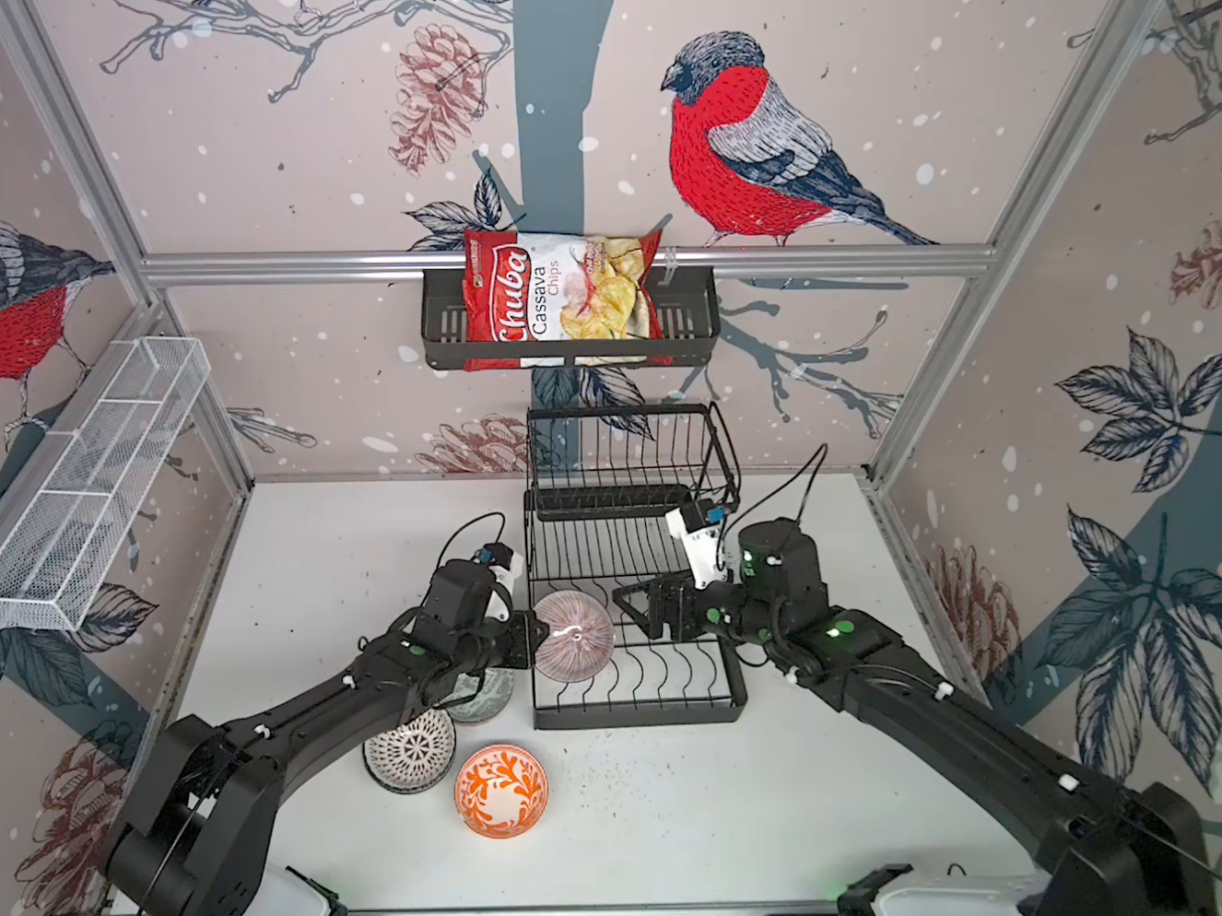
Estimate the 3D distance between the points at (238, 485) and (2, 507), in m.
0.550
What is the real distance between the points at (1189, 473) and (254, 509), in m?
1.270
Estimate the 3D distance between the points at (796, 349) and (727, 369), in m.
0.110
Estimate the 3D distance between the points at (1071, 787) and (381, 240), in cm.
95.5
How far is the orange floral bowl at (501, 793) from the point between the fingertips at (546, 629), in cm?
21.8
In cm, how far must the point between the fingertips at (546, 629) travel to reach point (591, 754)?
18.4
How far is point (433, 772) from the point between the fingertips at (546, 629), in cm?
22.6
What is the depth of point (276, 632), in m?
1.032
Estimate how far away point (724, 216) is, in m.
0.929
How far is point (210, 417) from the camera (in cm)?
114.1
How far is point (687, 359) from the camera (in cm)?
93.3
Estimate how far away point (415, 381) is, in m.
1.124
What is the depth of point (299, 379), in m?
1.111
